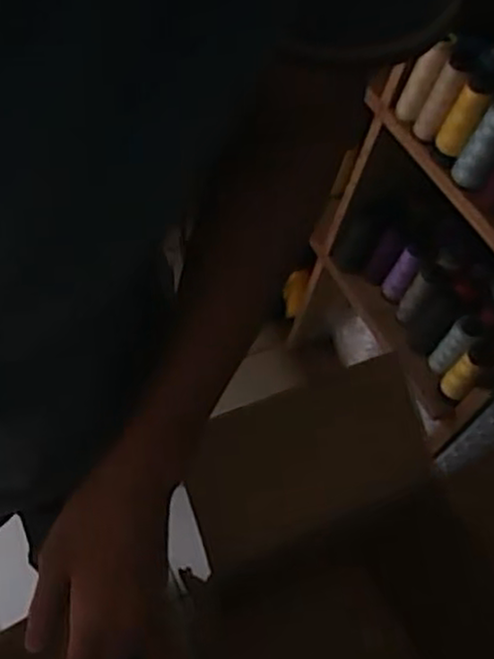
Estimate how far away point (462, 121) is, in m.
0.814
